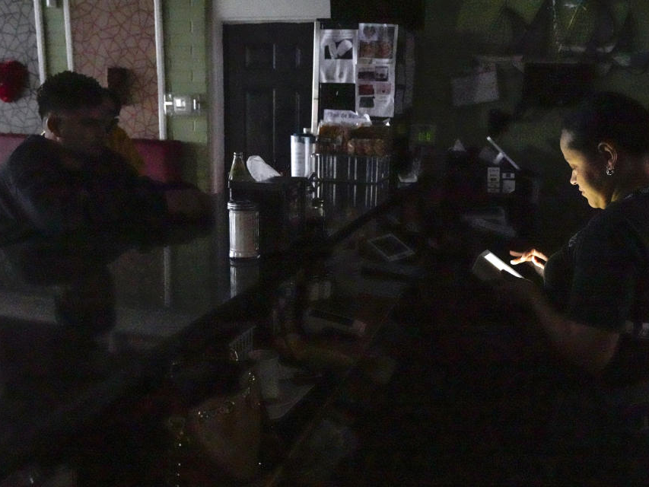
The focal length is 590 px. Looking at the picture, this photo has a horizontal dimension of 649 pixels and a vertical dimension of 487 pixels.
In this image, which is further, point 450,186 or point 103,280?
point 450,186

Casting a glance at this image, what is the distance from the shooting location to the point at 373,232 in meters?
2.51

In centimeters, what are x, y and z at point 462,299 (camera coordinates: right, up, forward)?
(60, -24, 254)

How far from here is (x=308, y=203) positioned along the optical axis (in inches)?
68.8

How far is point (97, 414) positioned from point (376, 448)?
5.11 ft

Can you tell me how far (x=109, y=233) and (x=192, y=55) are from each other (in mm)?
2669

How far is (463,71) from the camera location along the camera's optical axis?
3563mm

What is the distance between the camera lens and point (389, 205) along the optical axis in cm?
241

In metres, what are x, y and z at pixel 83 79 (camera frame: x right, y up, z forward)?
(-0.82, 0.56, 2.02)

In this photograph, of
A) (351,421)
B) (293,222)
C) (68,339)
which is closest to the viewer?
(68,339)

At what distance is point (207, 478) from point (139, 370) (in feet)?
0.91

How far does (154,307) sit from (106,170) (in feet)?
4.33

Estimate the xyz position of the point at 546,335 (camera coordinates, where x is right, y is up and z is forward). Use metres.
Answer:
(0.55, -0.23, 1.45)

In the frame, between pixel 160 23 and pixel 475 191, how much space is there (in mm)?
2527

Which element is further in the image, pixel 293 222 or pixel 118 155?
pixel 118 155

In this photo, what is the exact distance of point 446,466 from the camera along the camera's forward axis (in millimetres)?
2138

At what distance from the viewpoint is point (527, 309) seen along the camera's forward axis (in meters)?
1.62

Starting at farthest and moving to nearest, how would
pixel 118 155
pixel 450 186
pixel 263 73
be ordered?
pixel 263 73 → pixel 450 186 → pixel 118 155

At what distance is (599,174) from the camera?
1.42 metres

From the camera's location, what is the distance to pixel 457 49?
3551 mm

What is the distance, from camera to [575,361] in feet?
4.34

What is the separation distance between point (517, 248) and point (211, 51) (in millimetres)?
2465

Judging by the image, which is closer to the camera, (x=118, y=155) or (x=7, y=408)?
(x=7, y=408)
